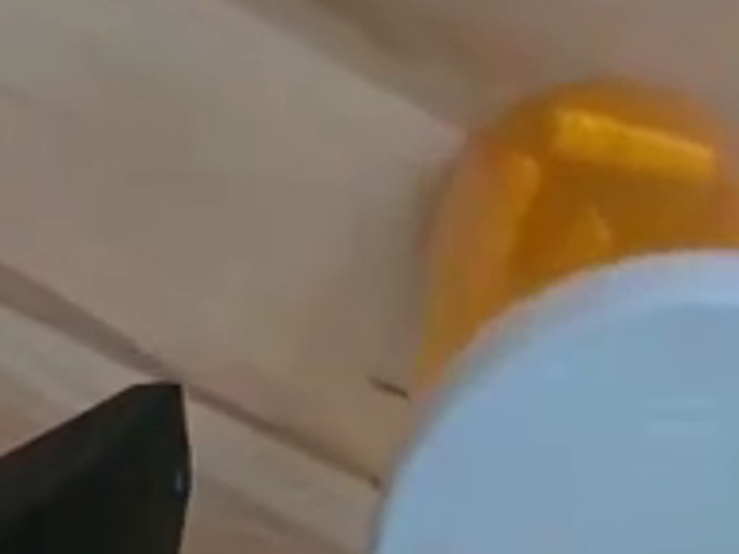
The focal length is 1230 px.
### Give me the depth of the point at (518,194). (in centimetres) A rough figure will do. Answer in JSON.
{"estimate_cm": 13}

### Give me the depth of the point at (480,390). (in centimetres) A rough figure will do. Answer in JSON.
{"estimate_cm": 8}

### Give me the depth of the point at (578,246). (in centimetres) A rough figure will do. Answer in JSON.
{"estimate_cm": 12}

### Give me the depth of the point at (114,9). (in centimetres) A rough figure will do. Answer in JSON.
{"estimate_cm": 14}

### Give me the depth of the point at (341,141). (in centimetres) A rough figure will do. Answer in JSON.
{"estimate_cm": 14}

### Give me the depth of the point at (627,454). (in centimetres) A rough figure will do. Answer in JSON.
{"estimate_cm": 8}

